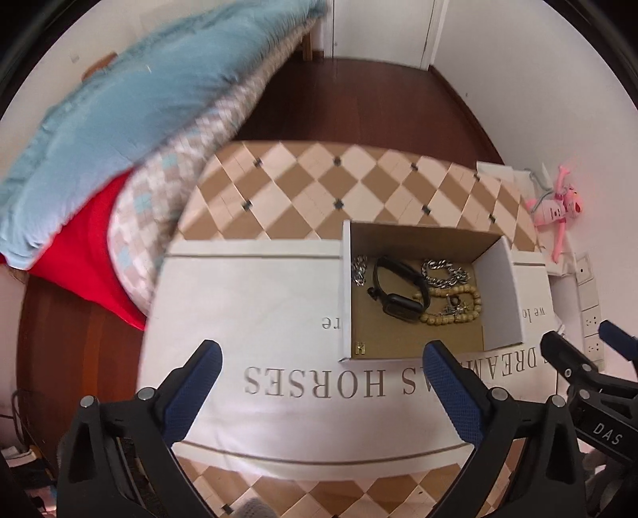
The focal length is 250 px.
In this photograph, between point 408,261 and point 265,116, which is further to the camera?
point 265,116

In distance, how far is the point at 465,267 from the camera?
27.0 cm

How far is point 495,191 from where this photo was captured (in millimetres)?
327

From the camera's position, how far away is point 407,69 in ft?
4.81

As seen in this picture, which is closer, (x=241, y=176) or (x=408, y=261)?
(x=408, y=261)

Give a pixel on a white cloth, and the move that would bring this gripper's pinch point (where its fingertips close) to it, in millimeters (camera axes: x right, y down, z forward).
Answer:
(255, 319), offset (-68, 17, 120)

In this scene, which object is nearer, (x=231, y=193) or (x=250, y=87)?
(x=231, y=193)

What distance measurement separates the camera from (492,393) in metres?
0.06

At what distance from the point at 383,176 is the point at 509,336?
0.872 ft

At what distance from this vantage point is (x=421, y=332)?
0.24m

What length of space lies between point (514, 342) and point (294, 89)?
163.9 centimetres

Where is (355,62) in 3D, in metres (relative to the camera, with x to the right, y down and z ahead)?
(0.290, -1.728, 1.470)

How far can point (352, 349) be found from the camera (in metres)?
0.24

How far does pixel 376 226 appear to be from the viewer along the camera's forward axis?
21.8cm

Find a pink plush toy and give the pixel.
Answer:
[556, 211]

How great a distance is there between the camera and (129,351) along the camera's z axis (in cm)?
63.3

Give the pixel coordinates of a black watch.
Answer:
(399, 295)

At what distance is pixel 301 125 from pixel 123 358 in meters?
1.27

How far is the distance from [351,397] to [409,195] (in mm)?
267

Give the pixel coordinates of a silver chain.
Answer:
[445,273]

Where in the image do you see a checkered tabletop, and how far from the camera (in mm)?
(351, 191), 315 mm

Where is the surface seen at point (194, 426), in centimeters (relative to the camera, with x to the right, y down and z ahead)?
(-13.7, 16.9, 20.1)

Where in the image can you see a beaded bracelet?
(455,307)
